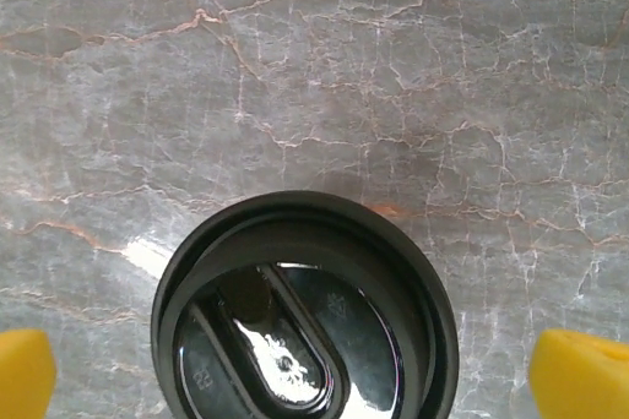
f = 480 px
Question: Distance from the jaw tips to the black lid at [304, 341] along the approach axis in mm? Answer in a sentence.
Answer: Looking down the gripper's axis, the fingertips are behind the black lid at [304, 341] by 23 mm.

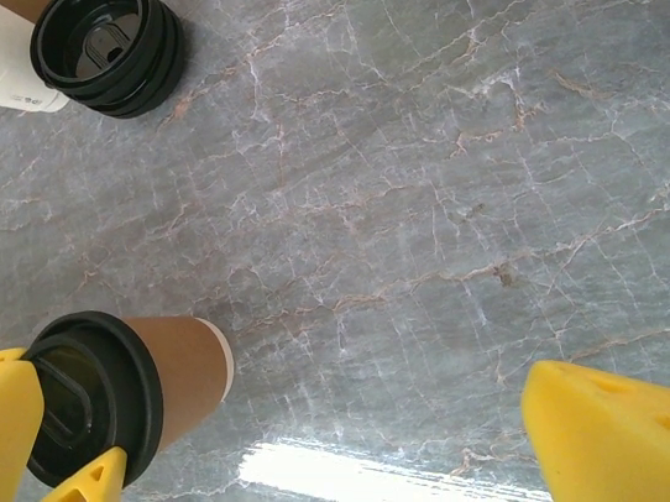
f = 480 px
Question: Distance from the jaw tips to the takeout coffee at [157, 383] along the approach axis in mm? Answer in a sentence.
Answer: Looking down the gripper's axis, the fingertips are behind the takeout coffee at [157, 383] by 100 mm.

